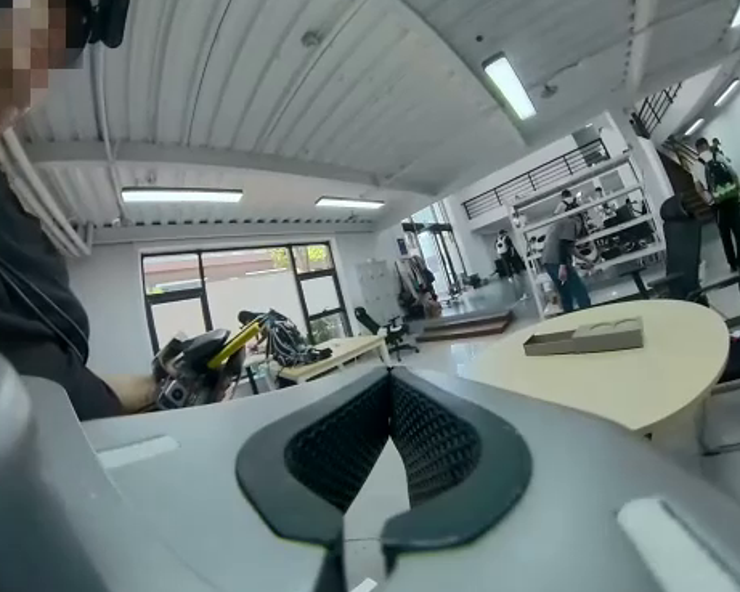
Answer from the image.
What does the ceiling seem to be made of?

It seems to be made of corrugated metal painted white.

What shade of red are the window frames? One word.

Black

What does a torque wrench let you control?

How tightly a bolt is turned

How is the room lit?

It is lit by daylight from the windows and long bright ceiling lights.

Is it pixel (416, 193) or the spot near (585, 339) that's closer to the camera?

Pretty sure it's the spot near (585, 339).

